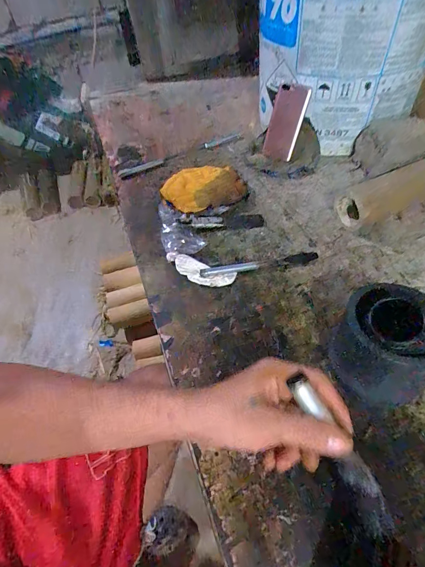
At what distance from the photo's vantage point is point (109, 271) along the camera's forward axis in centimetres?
114.4

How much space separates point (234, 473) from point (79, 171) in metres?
1.319

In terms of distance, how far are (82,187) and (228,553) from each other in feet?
4.784

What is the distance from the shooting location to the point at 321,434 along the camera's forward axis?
25.5cm

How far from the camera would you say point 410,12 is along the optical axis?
1.729 feet

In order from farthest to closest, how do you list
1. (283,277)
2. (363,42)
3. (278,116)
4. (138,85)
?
(138,85), (278,116), (363,42), (283,277)

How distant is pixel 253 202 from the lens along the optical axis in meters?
0.621

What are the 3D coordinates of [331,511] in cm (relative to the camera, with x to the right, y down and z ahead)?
(11.2, 21.3, 30.9)

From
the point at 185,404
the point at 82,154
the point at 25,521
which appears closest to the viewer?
the point at 185,404

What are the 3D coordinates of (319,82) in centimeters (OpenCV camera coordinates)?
(20.3, -38.0, 62.6)

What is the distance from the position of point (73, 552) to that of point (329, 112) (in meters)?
0.809

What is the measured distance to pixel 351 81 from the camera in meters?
0.616

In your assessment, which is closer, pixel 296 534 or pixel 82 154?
pixel 296 534

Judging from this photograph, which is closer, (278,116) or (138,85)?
(278,116)

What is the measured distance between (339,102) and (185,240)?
1.366 feet

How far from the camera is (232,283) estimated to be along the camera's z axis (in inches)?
19.73

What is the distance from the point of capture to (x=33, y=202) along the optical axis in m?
1.474

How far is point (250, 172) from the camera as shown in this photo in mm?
681

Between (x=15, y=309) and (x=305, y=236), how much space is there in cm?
110.7

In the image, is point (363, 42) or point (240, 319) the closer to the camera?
point (240, 319)

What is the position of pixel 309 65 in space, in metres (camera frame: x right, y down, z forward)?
(0.180, -0.406, 0.614)

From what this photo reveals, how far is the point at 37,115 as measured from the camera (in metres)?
1.266

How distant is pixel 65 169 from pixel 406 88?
126.2 centimetres
